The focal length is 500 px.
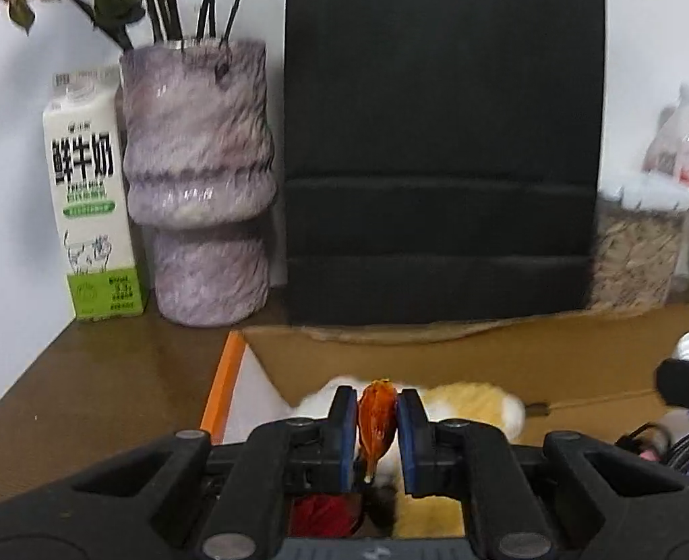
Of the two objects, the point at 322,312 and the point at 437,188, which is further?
the point at 322,312

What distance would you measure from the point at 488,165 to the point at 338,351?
198mm

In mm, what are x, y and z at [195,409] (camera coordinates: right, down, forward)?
(-103, 89, 329)

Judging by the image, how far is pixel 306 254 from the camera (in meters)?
0.406

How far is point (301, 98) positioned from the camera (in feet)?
1.196

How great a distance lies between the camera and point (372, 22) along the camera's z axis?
1.132 feet

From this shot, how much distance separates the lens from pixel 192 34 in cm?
35.2

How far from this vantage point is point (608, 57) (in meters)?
0.437

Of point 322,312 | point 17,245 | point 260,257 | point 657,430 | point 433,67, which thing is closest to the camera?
point 657,430

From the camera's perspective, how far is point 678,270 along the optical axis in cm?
41.1

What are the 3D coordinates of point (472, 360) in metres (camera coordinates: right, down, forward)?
(0.076, 0.048, 0.290)

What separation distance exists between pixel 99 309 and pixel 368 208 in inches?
10.88

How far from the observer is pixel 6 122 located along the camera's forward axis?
48.1 centimetres

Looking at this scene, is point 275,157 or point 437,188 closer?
point 437,188

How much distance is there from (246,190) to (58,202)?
0.602 ft

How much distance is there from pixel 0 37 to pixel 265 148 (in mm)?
391

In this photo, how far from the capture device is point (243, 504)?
2.75 inches

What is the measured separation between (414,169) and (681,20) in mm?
374

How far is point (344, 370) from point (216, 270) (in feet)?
0.598

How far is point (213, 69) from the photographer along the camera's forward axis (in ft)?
1.148

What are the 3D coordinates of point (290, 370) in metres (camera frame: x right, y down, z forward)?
(-0.031, 0.052, 0.286)

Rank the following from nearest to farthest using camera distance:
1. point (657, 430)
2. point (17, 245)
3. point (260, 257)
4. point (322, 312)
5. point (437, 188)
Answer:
point (657, 430) → point (437, 188) → point (322, 312) → point (260, 257) → point (17, 245)
